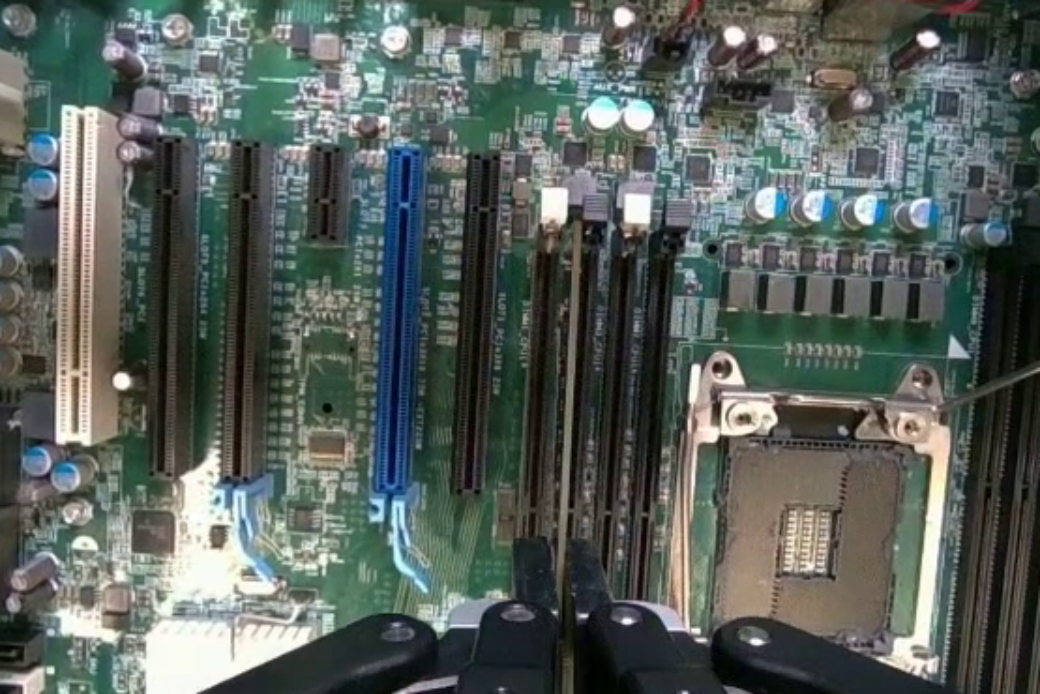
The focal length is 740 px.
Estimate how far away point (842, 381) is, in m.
0.202
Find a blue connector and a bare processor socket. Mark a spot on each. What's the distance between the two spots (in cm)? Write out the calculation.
Blue connector: at (401, 327), depth ≈ 19.3 cm
Bare processor socket: at (816, 531), depth ≈ 20.4 cm
Difference in the image plane ≈ 12.7 cm
Depth difference = 20.4 - 19.3 = 1.1 cm
Straight-line distance = sqrt(difference in the image plane^2 + depth difference^2) = sqrt(12.7^2 + 1.1^2) = 12.7 cm
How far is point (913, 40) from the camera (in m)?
0.185
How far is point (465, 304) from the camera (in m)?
0.195
